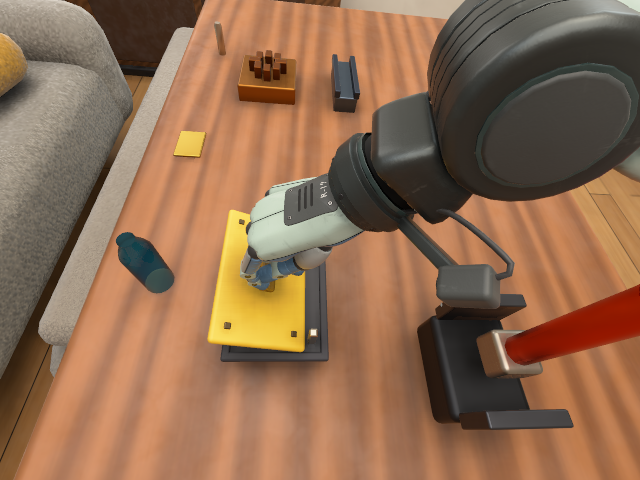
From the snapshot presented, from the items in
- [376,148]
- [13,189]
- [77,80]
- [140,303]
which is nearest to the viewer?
[376,148]

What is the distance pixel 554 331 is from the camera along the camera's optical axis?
205 millimetres

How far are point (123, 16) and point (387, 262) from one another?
2.049 metres

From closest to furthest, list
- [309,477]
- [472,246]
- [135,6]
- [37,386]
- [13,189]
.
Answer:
1. [309,477]
2. [472,246]
3. [13,189]
4. [37,386]
5. [135,6]

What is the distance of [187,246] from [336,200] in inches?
10.52

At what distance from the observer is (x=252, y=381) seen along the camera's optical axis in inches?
12.26

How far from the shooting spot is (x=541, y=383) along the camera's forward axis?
0.339 metres

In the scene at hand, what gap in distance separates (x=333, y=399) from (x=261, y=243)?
195 millimetres

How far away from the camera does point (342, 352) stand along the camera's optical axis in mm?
335

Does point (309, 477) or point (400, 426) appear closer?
point (309, 477)

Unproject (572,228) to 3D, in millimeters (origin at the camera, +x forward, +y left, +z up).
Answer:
(464, -384, 17)

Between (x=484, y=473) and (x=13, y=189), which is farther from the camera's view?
(x=13, y=189)

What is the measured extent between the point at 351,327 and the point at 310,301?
6.1 centimetres

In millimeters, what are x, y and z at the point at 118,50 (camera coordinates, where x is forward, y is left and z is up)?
(1754, 1158, 1089)

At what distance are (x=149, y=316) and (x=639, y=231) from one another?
7.396ft

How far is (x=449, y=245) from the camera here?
425 mm

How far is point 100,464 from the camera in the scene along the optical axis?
0.872ft

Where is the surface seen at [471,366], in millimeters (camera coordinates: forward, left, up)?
(297, -147, -123)

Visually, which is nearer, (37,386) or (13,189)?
(13,189)

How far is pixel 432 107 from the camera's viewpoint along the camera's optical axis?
16.2cm

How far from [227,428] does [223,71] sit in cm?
59.3

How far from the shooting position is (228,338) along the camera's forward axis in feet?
0.858

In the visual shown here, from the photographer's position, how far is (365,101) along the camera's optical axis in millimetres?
582
